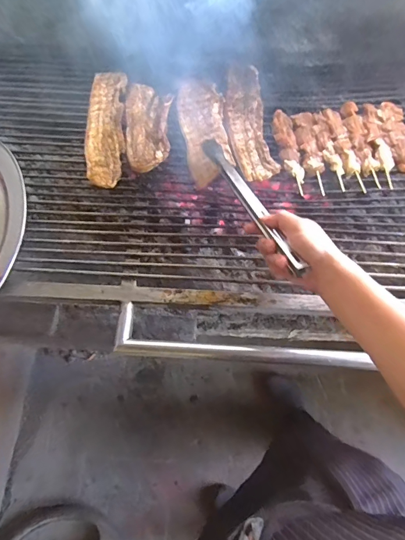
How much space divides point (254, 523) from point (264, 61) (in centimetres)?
80.8

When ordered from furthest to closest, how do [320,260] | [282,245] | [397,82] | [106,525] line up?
[106,525]
[397,82]
[282,245]
[320,260]

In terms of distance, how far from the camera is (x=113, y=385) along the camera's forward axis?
1.41m

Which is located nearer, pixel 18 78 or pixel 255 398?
pixel 18 78

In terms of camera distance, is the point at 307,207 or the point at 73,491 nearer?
the point at 307,207

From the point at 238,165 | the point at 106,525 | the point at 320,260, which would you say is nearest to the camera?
the point at 320,260

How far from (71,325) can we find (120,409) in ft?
2.58

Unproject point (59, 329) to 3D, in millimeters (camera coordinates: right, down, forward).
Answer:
(-265, 110, 708)

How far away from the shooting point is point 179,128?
2.415 feet

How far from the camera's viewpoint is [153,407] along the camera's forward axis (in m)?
1.39

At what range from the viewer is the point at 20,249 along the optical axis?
24.79 inches

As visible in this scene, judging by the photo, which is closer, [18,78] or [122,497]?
[18,78]

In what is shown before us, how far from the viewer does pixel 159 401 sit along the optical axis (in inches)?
54.87

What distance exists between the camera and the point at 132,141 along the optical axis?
72.7cm

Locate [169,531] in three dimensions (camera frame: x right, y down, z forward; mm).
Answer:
(-108, 861, 1259)

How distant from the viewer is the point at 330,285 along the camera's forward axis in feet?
1.55

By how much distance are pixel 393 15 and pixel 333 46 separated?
0.379ft

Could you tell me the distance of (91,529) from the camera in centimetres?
129.4

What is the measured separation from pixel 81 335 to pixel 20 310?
11.7cm

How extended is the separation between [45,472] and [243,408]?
2.379 ft

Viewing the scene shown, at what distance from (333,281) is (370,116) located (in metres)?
0.43

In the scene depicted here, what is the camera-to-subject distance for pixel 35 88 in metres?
0.82

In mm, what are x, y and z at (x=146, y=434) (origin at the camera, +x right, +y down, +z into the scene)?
(-199, 590, 1367)
